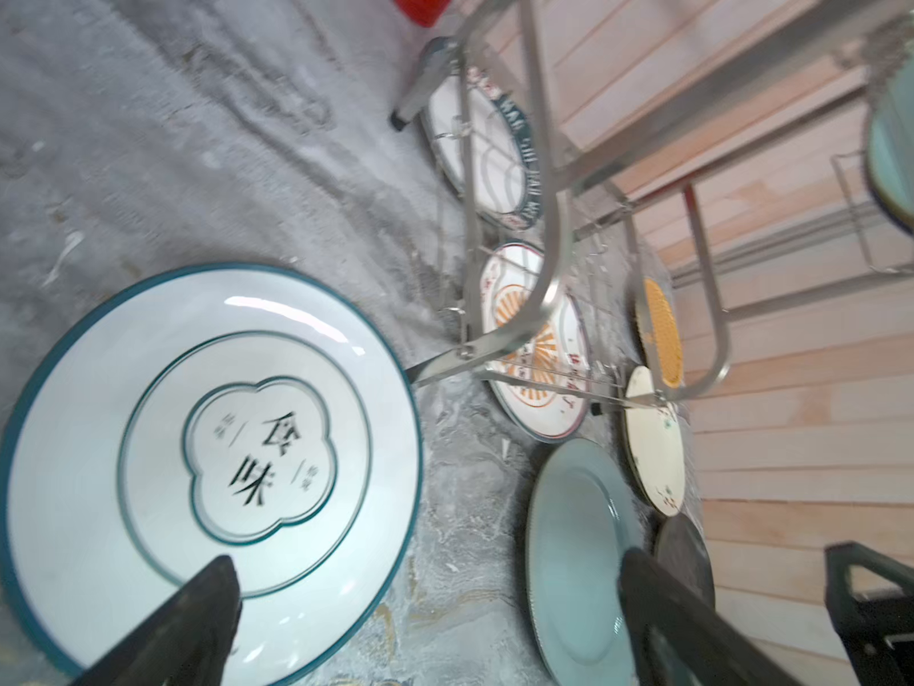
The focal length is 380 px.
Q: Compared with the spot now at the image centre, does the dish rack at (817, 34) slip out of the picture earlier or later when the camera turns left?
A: earlier
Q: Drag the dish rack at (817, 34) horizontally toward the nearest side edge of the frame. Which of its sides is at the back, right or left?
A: left
